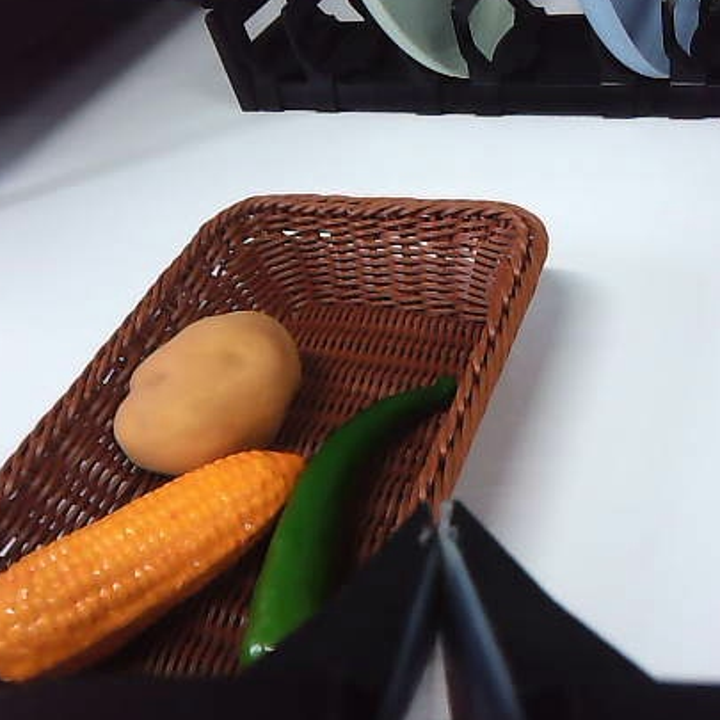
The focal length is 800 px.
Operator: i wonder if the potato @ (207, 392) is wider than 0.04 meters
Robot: yes
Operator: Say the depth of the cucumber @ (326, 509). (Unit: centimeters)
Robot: From the lens, the cucumber @ (326, 509) is about 31.7 centimeters away.
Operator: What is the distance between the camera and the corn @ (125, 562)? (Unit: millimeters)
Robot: Seen from the camera, the corn @ (125, 562) lies at a depth of 307 millimeters.
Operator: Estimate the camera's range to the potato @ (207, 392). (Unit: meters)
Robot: Along the camera's viewing axis, the potato @ (207, 392) is 0.349 meters out.
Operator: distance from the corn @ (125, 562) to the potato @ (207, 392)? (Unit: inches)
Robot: The distance from the corn @ (125, 562) to the potato @ (207, 392) is 3.1 inches.
